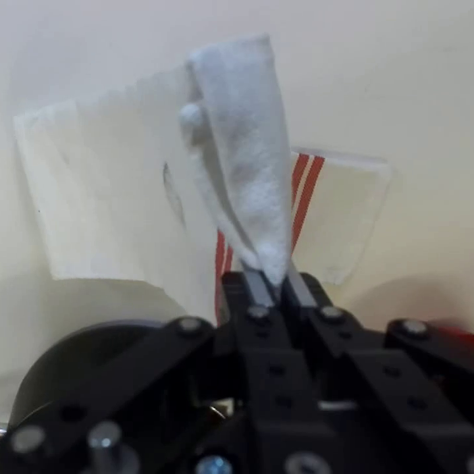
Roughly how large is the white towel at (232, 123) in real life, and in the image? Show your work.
Real size ~ 7.4 cm
Opposite edges: (218, 43), (260, 268)
Size in the image = sqrt((260 - 218)**2 + (268 - 43)**2) = 229 px
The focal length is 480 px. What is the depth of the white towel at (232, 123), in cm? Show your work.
Distance = focal length * real size / size in the image = 480 * 7.4 / 229 = 15.5 cm
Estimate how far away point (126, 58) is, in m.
0.389
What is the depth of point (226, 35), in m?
0.387
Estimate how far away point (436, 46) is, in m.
0.401
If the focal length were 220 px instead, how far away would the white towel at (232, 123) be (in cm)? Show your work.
Distance = focal length * real size / size in the image = 220 * 7.4 / 229 = 7.1 cm
